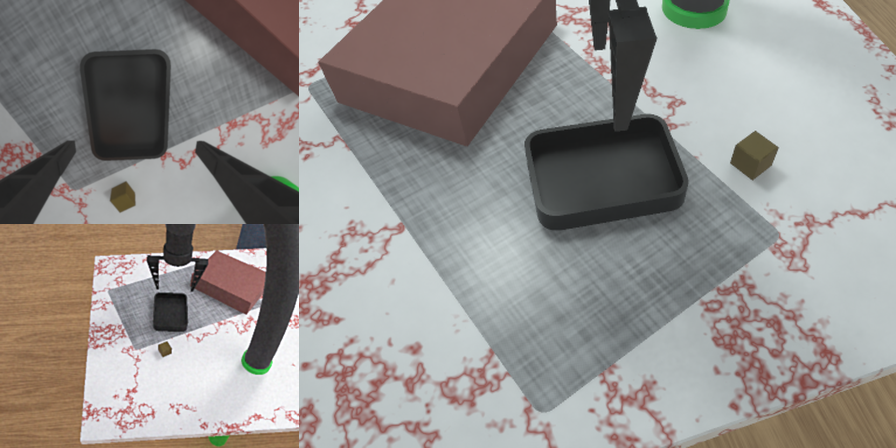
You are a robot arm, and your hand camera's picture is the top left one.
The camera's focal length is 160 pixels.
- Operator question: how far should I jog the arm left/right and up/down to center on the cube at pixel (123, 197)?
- left: 1.7 cm; down: 14.3 cm
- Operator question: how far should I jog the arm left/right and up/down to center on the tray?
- left: 0.9 cm; up: 1.1 cm
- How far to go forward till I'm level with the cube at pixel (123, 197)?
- 9.0 cm
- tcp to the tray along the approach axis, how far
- 11.8 cm
